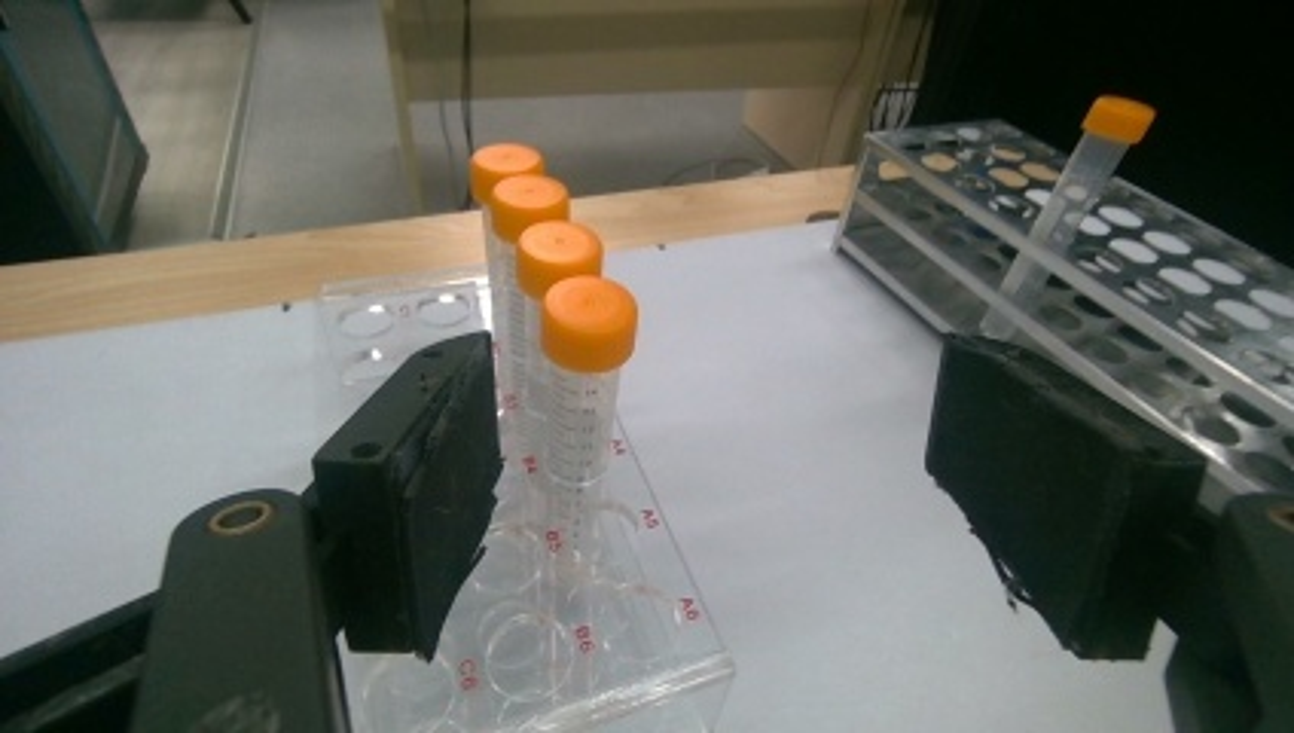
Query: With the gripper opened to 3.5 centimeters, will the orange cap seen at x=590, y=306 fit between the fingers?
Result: Yes
